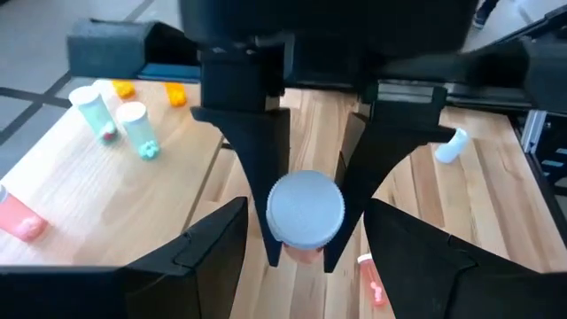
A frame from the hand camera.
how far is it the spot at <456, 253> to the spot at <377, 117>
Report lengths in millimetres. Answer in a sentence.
A string stretched from the spot at <456, 253> to the spot at <377, 117> would measure 57 mm.
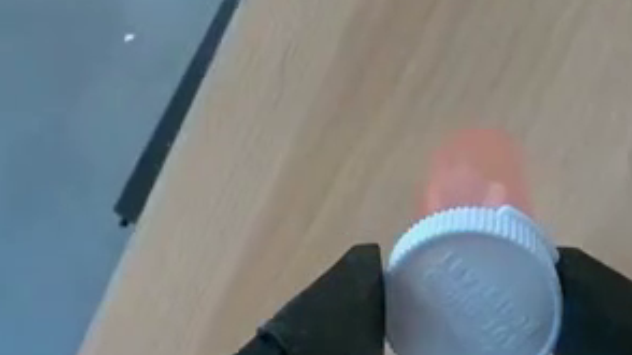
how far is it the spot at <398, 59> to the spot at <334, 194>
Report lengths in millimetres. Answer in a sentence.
A string stretched from the spot at <398, 59> to the spot at <334, 194> would measure 41 mm.
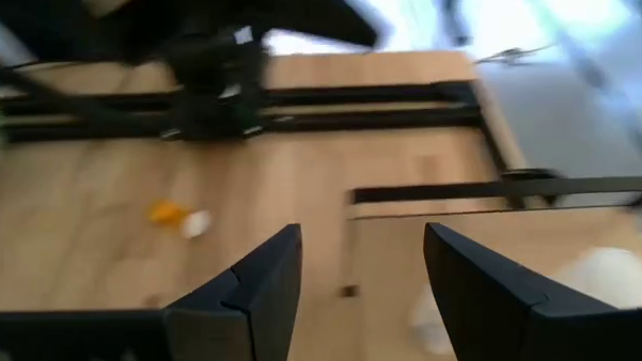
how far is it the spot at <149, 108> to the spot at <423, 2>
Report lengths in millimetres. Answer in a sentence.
A string stretched from the spot at <149, 108> to the spot at <423, 2> would measure 2350 mm.
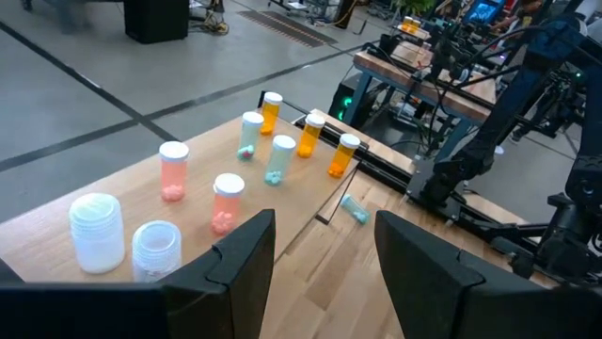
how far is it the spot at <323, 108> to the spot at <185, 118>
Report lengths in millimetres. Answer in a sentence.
A string stretched from the spot at <323, 108> to the spot at <185, 118> would measure 1326 mm.
